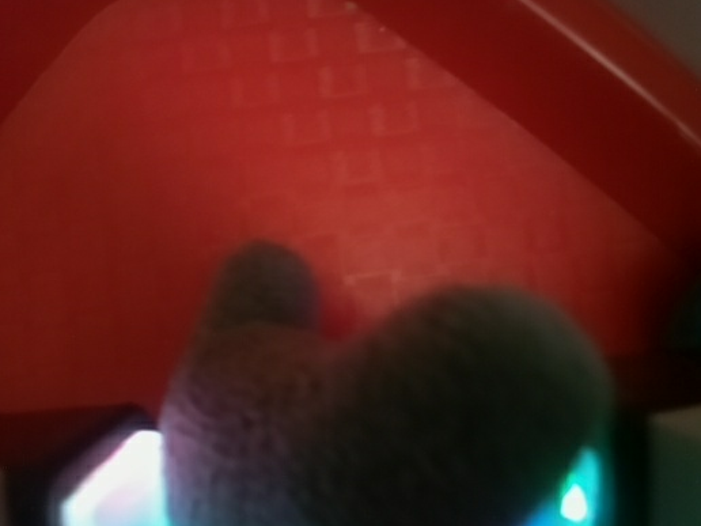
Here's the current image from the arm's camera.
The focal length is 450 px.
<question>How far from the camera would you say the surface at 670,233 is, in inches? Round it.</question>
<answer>Around 3 in.</answer>
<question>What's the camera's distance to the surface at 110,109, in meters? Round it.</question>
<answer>The depth is 0.08 m.</answer>
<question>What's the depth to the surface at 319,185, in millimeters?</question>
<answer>Maybe 79 mm.</answer>
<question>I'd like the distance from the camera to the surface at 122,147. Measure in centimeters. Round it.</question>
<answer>The depth is 8 cm.</answer>
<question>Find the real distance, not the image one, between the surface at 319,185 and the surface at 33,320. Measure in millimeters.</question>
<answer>My estimate is 55 mm.</answer>
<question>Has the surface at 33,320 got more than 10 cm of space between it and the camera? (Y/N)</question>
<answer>N</answer>
